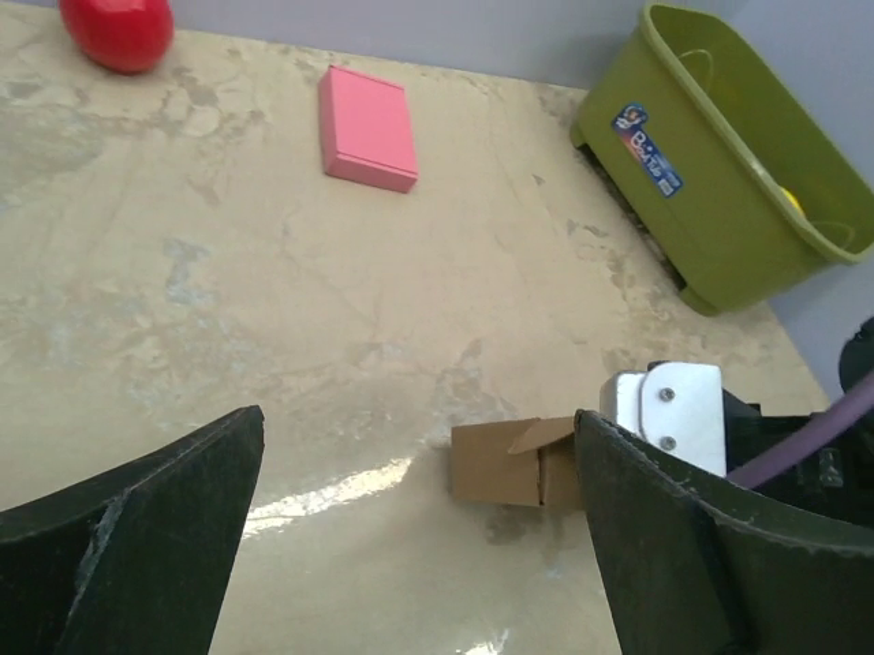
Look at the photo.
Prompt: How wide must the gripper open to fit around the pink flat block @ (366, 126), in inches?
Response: 3.6

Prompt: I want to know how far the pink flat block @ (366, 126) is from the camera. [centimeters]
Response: 50.3

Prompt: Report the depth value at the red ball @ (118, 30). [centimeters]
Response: 39.7

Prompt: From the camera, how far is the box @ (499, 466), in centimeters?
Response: 33.6

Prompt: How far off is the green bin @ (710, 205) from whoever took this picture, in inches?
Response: 23.3

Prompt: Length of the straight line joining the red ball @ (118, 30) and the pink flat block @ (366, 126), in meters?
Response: 0.205

